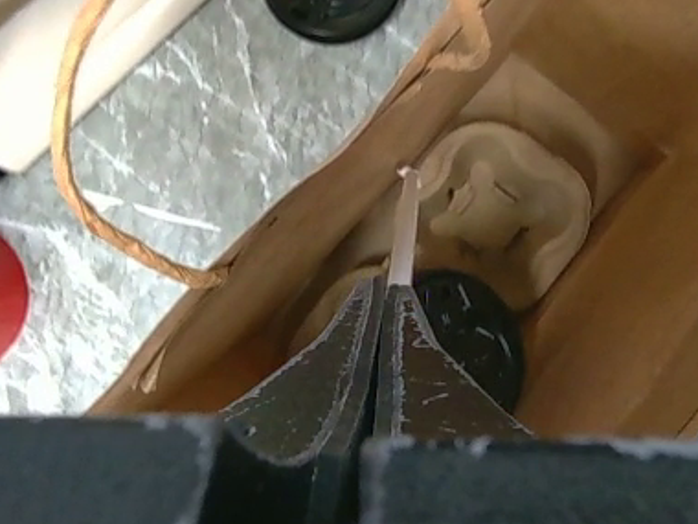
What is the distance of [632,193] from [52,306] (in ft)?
1.28

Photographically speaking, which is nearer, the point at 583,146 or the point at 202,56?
the point at 583,146

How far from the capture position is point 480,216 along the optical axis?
0.46 m

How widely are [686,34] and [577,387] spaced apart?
0.14m

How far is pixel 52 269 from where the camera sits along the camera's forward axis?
512 mm

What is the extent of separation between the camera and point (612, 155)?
0.44 m

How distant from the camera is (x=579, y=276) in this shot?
399 mm

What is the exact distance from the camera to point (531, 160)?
43.1 centimetres

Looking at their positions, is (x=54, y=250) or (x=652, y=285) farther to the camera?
(x=54, y=250)

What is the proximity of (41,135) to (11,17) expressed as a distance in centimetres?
7.6

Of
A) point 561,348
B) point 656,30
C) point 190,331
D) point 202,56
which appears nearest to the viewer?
point 190,331

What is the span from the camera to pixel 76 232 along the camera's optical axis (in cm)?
50.8

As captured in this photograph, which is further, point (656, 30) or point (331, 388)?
point (656, 30)

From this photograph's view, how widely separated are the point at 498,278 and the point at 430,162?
0.08m

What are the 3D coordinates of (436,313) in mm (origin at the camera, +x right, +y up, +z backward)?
(43, -25, -354)

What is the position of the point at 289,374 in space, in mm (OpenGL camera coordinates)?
(-8, -15, -97)

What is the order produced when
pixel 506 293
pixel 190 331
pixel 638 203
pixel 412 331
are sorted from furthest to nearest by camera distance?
pixel 506 293, pixel 638 203, pixel 190 331, pixel 412 331

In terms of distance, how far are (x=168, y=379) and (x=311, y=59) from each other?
0.32 meters

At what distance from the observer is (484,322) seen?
354mm

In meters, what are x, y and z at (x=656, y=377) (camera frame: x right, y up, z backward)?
(0.091, -0.035, -0.208)

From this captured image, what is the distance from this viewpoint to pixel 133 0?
0.47 m

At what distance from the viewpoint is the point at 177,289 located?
0.50 m

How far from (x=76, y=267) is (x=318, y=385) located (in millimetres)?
455
